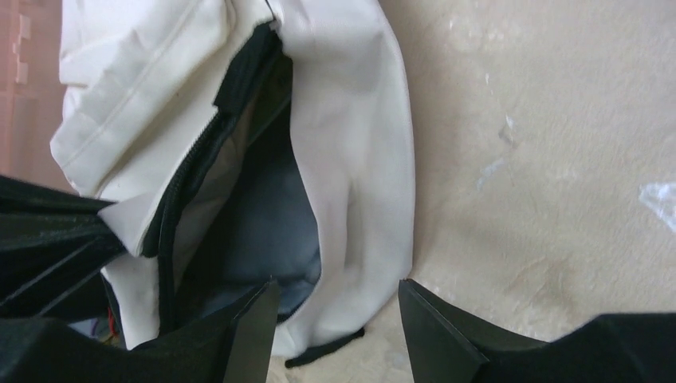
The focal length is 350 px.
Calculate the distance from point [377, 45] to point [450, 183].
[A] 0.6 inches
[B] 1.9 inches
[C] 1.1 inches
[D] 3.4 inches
D
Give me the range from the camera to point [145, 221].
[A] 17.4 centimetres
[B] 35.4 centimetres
A
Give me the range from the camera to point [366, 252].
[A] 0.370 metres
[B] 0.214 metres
B
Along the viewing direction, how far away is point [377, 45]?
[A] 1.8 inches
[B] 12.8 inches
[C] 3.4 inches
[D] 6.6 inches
D
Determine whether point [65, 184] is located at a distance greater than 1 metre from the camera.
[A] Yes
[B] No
B
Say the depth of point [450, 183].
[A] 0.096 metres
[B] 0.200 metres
B
